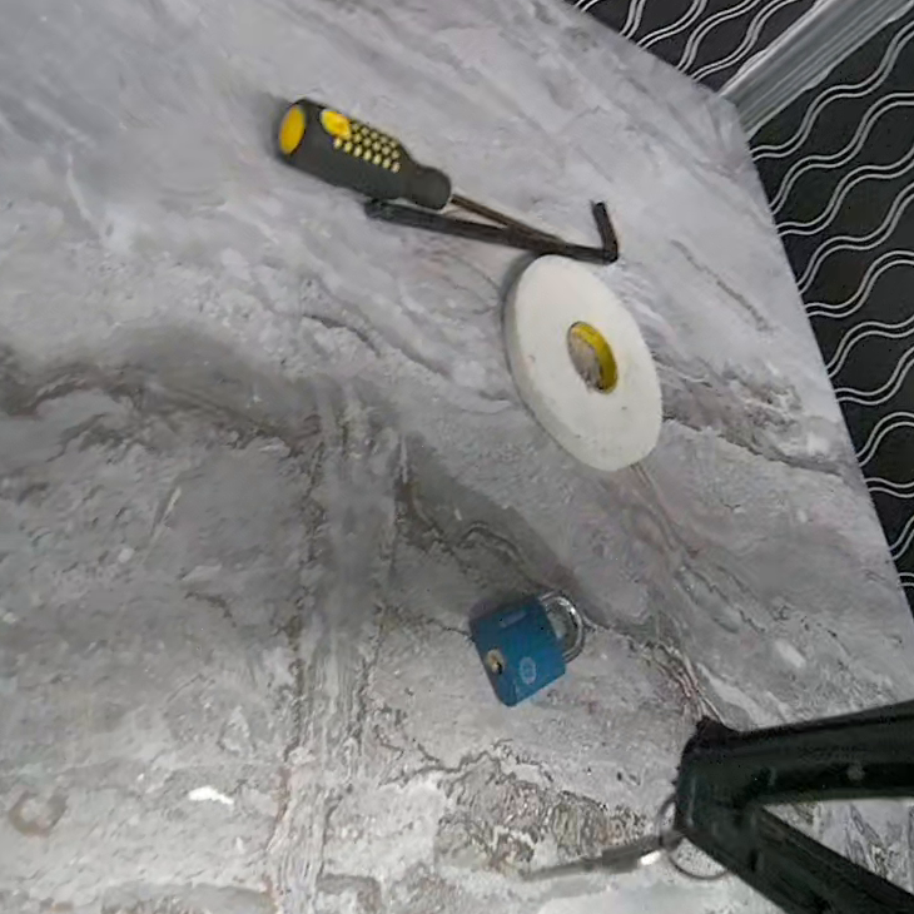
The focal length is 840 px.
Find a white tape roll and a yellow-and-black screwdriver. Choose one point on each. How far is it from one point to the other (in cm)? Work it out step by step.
White tape roll: at (576, 347), depth ≈ 48.0 cm
Yellow-and-black screwdriver: at (351, 154), depth ≈ 37.7 cm
Difference in the image plane ≈ 12.8 cm
Depth difference = 48.0 - 37.7 = 10.3 cm
Straight-line distance = sqrt(difference in the image plane^2 + depth difference^2) = sqrt(12.8^2 + 10.3^2) = 16.4 cm
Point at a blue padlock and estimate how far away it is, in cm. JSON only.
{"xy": [517, 640], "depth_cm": 36.0}
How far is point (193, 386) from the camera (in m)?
0.313
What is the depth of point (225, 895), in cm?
26.3
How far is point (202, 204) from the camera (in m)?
0.344
